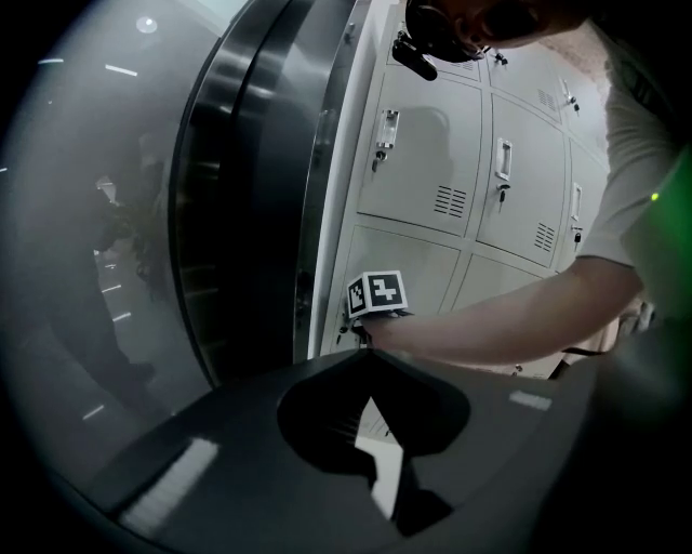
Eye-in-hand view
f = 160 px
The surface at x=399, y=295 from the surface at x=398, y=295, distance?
Approximately 0.2 cm
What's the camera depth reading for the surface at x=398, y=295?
Approximately 25.5 cm
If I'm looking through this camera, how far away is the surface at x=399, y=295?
Approximately 25.5 cm
